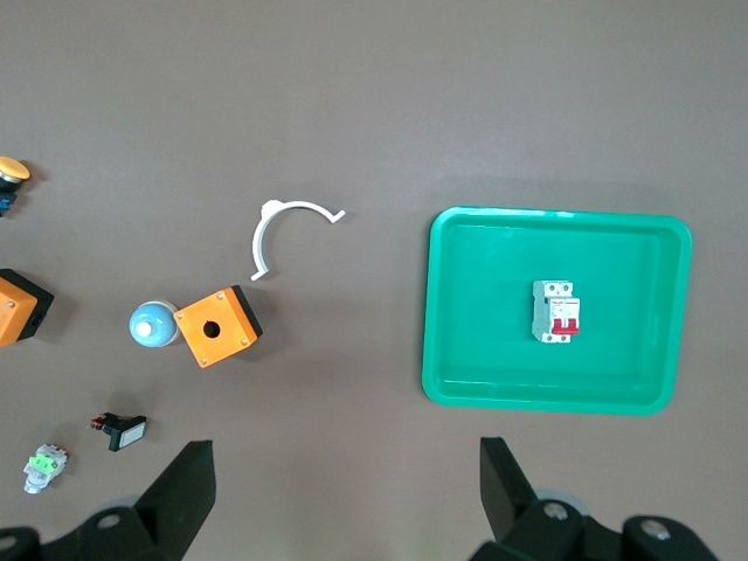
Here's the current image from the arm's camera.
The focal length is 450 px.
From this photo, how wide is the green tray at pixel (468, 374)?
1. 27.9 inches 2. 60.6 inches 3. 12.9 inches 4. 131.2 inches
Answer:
3
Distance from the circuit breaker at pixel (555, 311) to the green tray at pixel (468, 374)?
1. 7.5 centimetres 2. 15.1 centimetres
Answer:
2
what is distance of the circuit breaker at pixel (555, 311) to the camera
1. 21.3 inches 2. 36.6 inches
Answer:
1
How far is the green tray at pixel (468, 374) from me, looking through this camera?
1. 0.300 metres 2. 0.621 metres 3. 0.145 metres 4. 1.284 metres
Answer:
2
